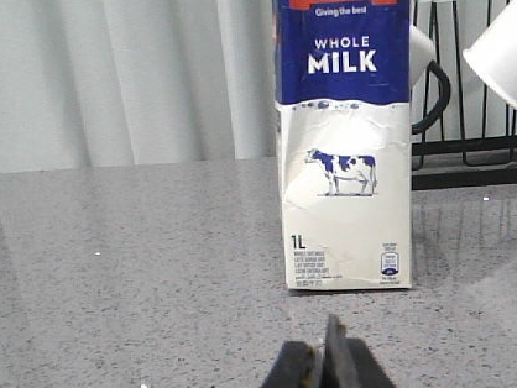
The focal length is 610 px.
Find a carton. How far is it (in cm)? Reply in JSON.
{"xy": [341, 22], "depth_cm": 30.8}
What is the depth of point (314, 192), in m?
0.338
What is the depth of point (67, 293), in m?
0.392
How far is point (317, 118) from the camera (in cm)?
32.5
